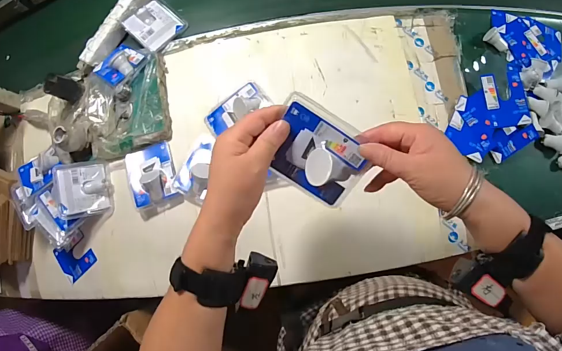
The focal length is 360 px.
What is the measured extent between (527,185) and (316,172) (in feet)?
1.294

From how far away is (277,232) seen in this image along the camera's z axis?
20.17 inches

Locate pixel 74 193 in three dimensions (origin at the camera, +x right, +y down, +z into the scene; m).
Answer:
(-0.340, 0.027, 0.508)

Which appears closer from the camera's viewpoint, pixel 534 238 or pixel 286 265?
pixel 534 238

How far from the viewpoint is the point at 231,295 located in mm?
328

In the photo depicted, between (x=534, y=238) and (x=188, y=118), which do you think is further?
(x=188, y=118)

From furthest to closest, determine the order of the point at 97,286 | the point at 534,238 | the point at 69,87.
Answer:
the point at 97,286, the point at 69,87, the point at 534,238

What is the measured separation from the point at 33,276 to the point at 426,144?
71.4 centimetres

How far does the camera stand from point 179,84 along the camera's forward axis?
0.555 meters

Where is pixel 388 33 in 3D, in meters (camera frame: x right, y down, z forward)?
(0.170, -0.233, 0.525)

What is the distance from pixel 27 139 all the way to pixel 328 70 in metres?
0.607

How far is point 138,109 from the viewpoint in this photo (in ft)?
1.765

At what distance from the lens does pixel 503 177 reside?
0.488 m

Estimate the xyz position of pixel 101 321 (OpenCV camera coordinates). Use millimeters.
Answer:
(-420, 326, 687)

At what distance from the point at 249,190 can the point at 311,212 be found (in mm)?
210

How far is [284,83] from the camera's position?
1.757ft

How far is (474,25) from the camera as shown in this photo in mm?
512

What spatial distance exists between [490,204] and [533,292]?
102mm

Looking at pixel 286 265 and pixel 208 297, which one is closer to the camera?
pixel 208 297

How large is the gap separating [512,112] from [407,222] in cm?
24.9

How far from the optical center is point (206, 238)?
314 millimetres

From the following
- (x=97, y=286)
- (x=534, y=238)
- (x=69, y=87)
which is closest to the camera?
(x=534, y=238)

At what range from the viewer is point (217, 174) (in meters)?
0.318
